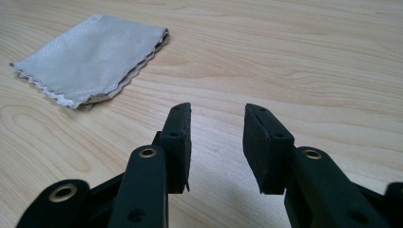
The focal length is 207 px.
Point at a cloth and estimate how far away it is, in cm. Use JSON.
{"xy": [90, 59], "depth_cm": 22.2}
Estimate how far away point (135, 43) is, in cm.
23.5
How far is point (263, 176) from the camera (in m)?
0.074
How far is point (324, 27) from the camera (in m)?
0.224
